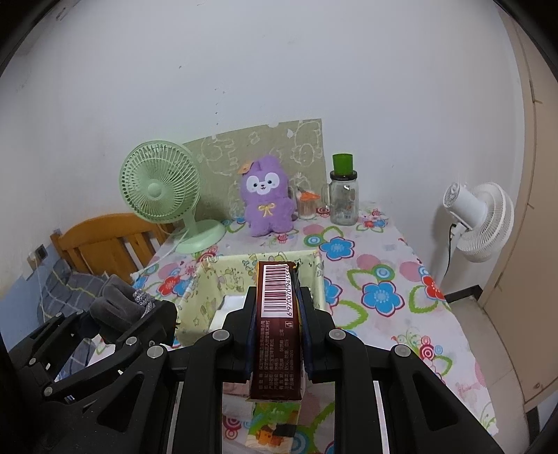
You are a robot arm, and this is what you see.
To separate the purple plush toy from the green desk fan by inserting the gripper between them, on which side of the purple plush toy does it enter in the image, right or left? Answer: left
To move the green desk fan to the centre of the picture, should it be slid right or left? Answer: right
